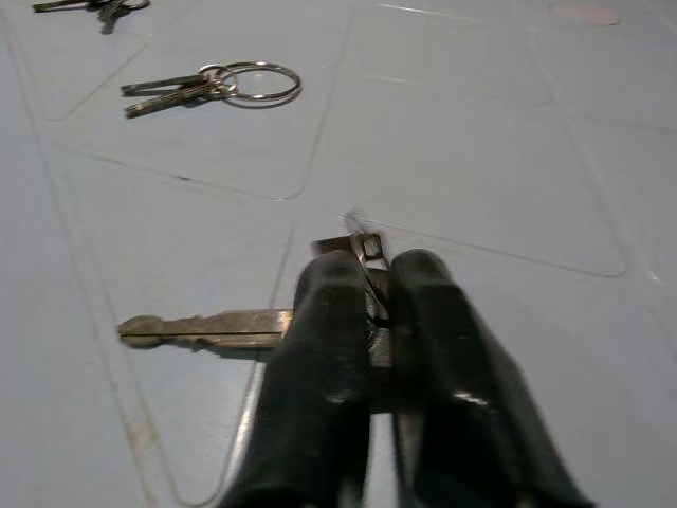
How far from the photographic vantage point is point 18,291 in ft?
0.39

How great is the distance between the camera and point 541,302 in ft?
0.41

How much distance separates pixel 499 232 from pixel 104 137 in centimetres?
15.7

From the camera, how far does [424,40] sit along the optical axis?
0.878 feet

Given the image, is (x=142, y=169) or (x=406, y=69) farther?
(x=406, y=69)

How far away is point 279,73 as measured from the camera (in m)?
0.22

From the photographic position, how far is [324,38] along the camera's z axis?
25.8 cm

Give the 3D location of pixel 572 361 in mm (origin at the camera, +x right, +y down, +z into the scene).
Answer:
(61, 30, 113)

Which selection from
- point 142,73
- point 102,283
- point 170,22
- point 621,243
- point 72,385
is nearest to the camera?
point 72,385

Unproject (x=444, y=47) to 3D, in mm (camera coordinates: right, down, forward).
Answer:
(63, -122, 261)

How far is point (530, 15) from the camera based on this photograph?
12.41 inches

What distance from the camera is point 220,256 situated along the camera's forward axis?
0.430 ft

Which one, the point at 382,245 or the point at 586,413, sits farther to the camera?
the point at 382,245

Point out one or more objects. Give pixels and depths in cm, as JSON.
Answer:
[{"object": "key", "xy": [206, 327], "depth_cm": 11.2}]

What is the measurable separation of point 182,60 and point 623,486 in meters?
0.25

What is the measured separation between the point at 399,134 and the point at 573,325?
105 millimetres

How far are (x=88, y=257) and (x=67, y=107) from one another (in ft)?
0.33

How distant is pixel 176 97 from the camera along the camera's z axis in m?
0.19
